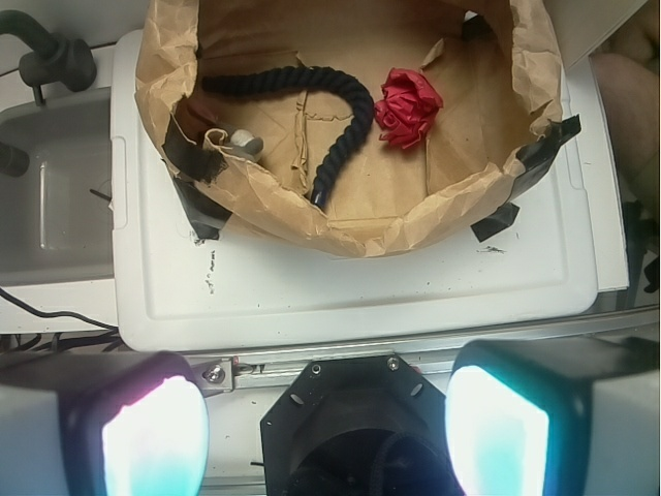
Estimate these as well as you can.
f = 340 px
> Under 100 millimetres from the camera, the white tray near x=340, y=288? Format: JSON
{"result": false}
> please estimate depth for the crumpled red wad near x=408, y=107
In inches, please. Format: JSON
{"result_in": 9.8}
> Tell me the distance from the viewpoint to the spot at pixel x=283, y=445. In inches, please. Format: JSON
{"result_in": 9.7}
